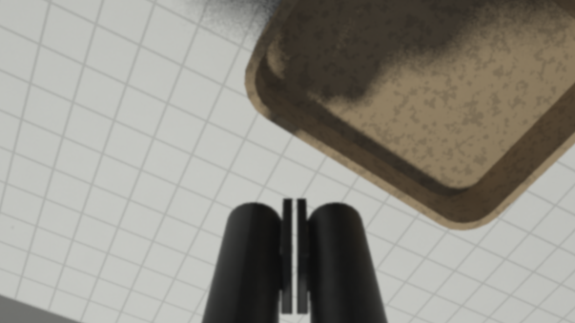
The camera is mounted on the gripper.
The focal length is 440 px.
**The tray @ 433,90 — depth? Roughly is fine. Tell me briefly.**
Relative to the camera, the tray @ 433,90 sits at a depth of 0.14 m.

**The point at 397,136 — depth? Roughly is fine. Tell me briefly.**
Relative to the camera, the point at 397,136 sits at a depth of 0.15 m.

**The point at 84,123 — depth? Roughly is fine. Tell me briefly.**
Relative to the camera, the point at 84,123 sits at a depth of 0.16 m.

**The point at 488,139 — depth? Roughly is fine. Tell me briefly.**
Relative to the camera, the point at 488,139 sits at a depth of 0.15 m.

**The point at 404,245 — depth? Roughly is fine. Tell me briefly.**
Relative to the camera, the point at 404,245 sits at a depth of 0.18 m.

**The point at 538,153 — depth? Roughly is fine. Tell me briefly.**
Relative to the camera, the point at 538,153 sits at a depth of 0.14 m.

